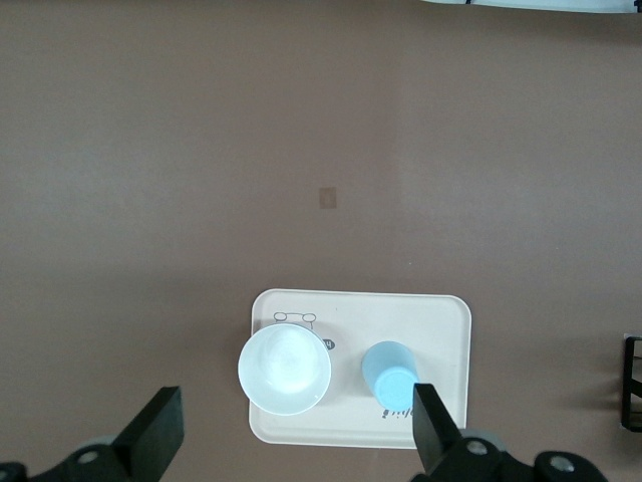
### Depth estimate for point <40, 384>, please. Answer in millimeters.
It's about 557 mm away.

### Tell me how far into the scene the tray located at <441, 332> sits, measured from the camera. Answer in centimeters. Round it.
55 cm, roughly.

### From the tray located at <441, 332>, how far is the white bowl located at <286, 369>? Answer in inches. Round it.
Around 9 in, point to point.

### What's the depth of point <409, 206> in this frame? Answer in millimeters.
About 543 mm from the camera.

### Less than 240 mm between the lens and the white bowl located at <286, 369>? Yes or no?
No

